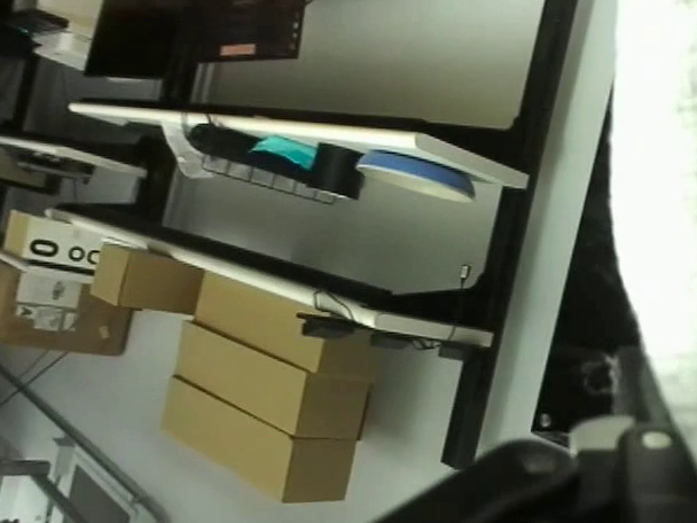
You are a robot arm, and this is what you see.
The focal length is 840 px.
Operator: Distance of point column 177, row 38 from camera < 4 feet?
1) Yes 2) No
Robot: 2) No
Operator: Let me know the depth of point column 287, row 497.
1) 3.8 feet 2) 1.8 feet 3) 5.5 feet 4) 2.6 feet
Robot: 3) 5.5 feet
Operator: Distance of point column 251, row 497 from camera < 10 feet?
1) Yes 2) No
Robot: 1) Yes
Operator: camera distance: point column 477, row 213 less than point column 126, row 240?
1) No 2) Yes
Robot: 2) Yes
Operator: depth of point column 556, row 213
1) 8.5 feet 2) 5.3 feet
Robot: 2) 5.3 feet
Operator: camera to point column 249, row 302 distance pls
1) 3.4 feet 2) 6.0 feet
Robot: 2) 6.0 feet
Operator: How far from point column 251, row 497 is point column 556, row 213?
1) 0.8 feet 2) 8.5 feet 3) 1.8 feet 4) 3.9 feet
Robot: 4) 3.9 feet
